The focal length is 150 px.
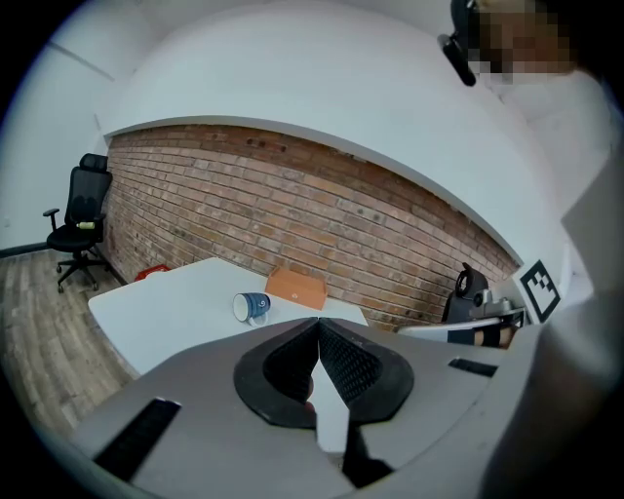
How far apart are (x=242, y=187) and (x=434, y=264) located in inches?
42.23

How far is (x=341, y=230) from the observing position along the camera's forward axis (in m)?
0.659

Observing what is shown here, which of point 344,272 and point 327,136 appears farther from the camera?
point 344,272

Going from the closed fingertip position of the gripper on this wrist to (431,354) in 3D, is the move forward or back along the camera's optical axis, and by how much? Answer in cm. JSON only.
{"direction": "back", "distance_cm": 6.6}

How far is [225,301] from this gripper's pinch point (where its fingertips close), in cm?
42.9

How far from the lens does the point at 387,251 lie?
2.180 feet

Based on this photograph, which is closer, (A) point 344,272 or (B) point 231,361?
(B) point 231,361

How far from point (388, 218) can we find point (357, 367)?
70.1cm

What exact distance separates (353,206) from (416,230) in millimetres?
352

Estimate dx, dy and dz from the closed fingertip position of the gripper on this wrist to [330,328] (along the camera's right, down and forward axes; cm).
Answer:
(0.3, 0.3, -1.6)

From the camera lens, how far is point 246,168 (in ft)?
2.074

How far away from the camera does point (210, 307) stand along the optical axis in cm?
35.5

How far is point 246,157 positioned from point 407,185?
807mm

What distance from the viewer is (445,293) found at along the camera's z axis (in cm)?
68.6

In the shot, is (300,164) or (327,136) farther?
(300,164)

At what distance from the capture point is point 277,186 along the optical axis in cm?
64.2

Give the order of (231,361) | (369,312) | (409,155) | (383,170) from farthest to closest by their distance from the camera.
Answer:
(369,312) → (383,170) → (409,155) → (231,361)

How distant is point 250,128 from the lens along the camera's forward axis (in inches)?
23.66

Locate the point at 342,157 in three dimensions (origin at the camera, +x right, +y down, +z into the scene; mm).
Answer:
(135, -423, 617)

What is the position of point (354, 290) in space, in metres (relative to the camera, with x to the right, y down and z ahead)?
(0.198, 0.211, 0.689)

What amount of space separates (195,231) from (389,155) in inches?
39.22

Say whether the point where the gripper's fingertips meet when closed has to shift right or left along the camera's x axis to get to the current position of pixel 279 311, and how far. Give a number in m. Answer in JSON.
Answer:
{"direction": "left", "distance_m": 0.124}

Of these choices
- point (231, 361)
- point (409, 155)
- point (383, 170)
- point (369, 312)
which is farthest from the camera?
point (369, 312)

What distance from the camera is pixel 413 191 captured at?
0.626 meters

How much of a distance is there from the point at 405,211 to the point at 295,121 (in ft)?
2.061

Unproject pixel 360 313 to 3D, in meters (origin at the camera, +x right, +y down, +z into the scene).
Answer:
(0.216, 0.305, 0.635)

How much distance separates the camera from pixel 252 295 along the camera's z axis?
0.372 metres
